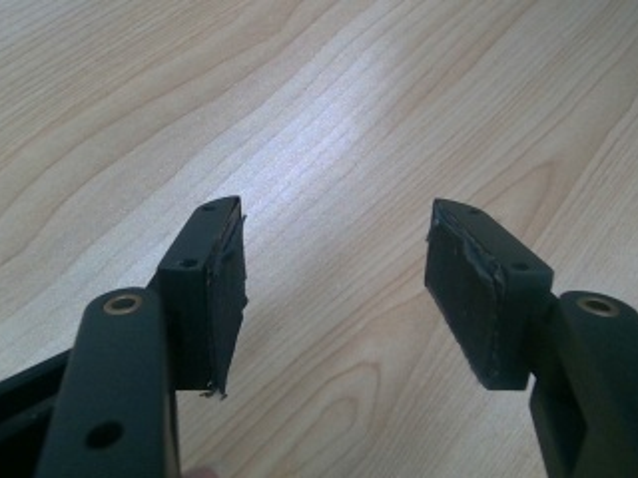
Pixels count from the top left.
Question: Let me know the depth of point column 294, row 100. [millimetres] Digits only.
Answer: 176

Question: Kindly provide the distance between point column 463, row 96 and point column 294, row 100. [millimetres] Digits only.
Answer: 75

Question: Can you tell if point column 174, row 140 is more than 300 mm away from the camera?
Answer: No.

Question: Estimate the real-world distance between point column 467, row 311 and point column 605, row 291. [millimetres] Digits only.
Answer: 111

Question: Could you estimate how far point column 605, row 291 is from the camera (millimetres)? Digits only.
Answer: 171

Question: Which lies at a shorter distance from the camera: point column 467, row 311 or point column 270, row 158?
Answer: point column 467, row 311

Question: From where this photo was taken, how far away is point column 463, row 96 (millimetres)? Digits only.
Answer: 191

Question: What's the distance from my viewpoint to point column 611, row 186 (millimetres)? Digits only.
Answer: 187

